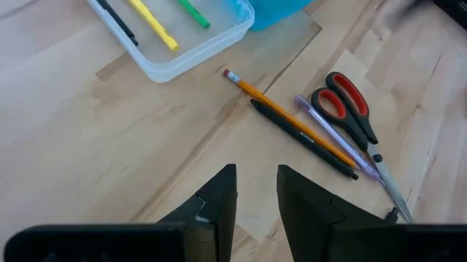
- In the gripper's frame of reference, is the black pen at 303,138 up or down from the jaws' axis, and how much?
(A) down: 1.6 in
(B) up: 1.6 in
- (A)
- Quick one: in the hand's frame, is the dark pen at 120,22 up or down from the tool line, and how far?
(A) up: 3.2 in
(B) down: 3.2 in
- (A)
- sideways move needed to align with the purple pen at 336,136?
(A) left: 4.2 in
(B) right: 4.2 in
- (B)
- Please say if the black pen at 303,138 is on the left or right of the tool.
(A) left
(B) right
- (B)
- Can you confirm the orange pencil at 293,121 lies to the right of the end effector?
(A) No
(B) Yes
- (B)
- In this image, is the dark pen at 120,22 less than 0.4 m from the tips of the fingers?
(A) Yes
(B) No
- (A)
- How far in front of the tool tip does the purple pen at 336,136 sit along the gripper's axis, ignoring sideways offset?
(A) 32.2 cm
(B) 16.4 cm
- (B)
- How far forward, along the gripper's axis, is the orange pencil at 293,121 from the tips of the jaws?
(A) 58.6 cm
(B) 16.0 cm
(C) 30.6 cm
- (B)
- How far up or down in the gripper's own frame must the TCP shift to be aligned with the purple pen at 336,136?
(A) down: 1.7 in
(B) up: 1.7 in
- (A)
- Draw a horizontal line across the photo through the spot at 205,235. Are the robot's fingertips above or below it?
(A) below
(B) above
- (B)
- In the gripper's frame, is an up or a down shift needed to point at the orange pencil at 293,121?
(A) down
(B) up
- (A)
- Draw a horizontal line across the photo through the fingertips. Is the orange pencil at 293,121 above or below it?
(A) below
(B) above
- (B)
